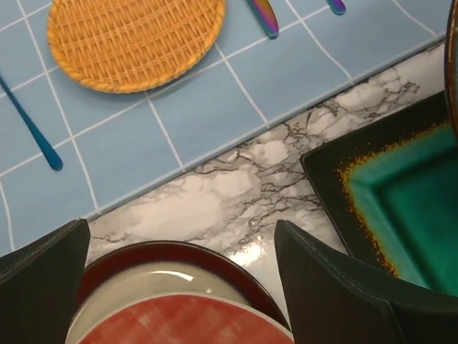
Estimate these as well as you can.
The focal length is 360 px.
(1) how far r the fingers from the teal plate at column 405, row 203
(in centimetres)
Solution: 20.7 cm
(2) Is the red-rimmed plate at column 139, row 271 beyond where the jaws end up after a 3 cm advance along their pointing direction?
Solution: yes
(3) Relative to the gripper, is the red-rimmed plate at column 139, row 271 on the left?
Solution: yes
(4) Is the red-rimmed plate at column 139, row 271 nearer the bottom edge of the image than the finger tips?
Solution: yes
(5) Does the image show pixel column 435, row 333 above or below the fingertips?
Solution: below
